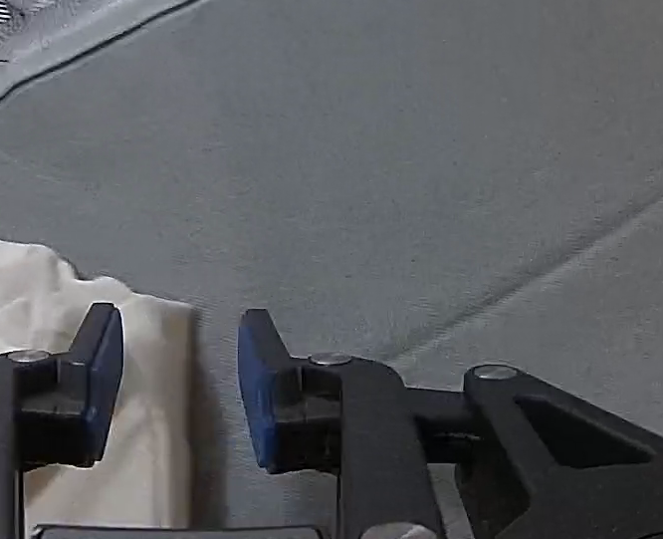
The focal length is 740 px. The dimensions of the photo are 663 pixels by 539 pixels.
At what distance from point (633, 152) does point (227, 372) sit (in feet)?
0.579

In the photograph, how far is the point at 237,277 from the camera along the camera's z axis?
0.281 meters

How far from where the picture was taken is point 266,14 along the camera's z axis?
13.08 inches

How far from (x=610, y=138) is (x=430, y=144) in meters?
0.074

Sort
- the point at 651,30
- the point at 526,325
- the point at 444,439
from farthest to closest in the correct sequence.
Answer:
the point at 651,30 > the point at 526,325 > the point at 444,439

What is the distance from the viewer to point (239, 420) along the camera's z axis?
257 mm

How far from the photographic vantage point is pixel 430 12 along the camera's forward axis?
0.320m

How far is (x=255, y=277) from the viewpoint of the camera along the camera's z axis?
0.918 ft

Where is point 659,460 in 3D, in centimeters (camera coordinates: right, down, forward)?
(3.7, 2.2, 7.5)

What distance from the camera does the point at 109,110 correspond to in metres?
0.323

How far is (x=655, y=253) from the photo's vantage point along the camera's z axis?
260 millimetres

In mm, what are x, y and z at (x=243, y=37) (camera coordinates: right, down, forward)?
(-39, -106, 329)

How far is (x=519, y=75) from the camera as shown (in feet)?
0.985

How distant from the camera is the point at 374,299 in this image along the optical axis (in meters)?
0.270

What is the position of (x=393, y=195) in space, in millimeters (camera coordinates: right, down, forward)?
(24, -28, 285)

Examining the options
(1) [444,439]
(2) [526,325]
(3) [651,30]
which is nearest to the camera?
(1) [444,439]

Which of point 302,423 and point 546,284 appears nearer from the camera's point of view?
point 302,423

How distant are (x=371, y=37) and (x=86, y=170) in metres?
0.139

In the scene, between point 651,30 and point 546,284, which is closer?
point 546,284

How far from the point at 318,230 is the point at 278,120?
5.5cm

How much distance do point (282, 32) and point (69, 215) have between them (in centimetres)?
12.6
